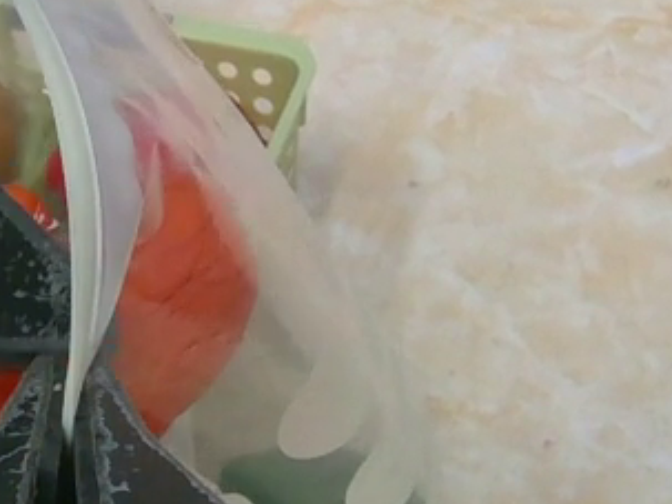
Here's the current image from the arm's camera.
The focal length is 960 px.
Need to know the nearer one: the spot at x=520, y=325 or the spot at x=528, y=103.
The spot at x=520, y=325 is closest.
Is the spot at x=586, y=169 or the spot at x=1, y=334 the nearer one?
The spot at x=1, y=334 is closer.
Which is the more faraway one, the spot at x=566, y=7 or the spot at x=471, y=409?
The spot at x=566, y=7 is the more distant one.
Report the depth value at the spot at x=540, y=183. (in centimeters)
I'd say 44.7 centimeters.
Give the 3D distance separating the spot at x=528, y=103 and the spot at x=471, y=409. (in centimeters)
Somewhere around 16.0 centimeters.
